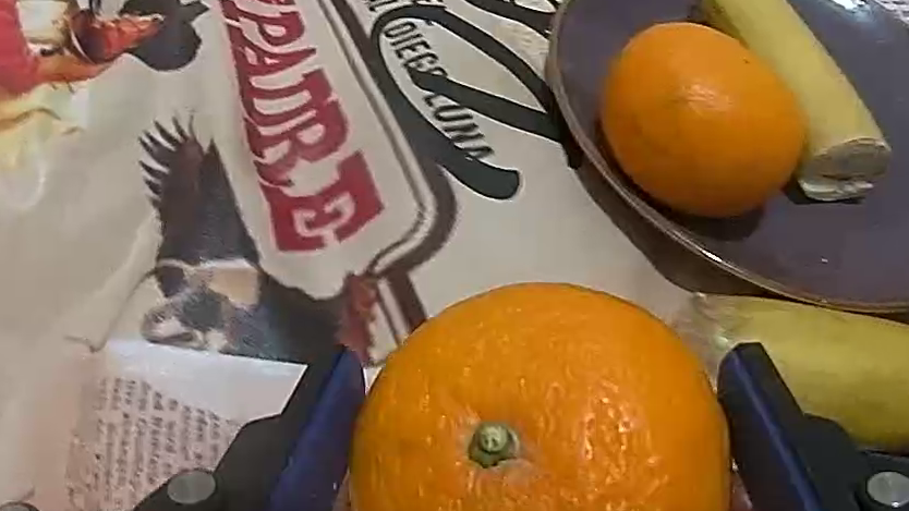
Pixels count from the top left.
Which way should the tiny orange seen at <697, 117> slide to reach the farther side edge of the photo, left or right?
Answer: Left
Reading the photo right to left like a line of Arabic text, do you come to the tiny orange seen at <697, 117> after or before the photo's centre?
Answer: Before
